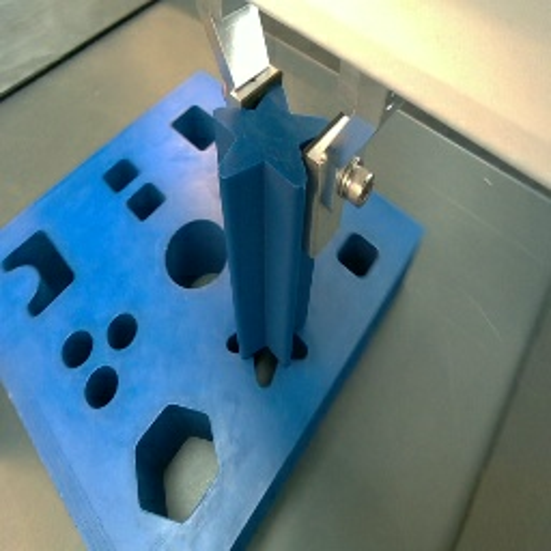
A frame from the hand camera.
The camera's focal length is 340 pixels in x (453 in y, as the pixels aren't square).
Distance of pixel (438, 283) relative to pixel (463, 145), in m? Format: JSON
Answer:
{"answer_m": 0.13}
Estimate, in the real 3D scene, the distance from pixel (220, 224) to pixel (545, 289). I need it in m. Format: JSON
Answer:
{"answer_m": 0.25}
Looking at this photo, is pixel (280, 392) or pixel (220, 224) farther from where the picture was taken? Format: JSON
Answer:
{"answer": "pixel (220, 224)"}
distance camera pixel (545, 289)
I need it in m. Format: JSON
Answer:
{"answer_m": 0.26}
In terms of distance to the camera, which is greater: pixel (46, 158) or pixel (438, 283)? Format: JSON
Answer:
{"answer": "pixel (46, 158)"}
Depth of pixel (463, 145) from the viewer, in m? Format: JSON
Answer:
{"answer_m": 0.33}
Looking at this photo, what's the depth of pixel (22, 82), in m? Format: JSON
Answer:
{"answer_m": 0.40}
Using depth, how far is pixel (22, 82) from pixel (46, 158), in m? Format: JSON
Answer:
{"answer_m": 0.12}
